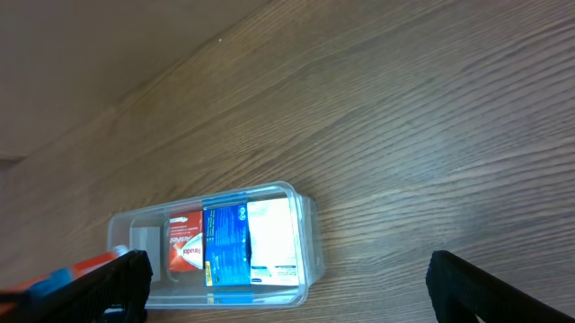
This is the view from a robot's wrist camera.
**Question:** Can u tell how long the blue box @ column 226, row 231 is
Report lengths in centimeters. Answer in JSON.
**Answer:** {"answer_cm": 11.0}

**Question:** The container @ column 278, row 299 or the blue box @ column 226, row 231: which one is farther away from the camera? Answer in JSON.
**Answer:** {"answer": "blue box"}

**Question:** Need depth of the red box @ column 186, row 237 from the camera. Report lengths in centimeters. Answer in JSON.
**Answer:** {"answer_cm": 45.9}

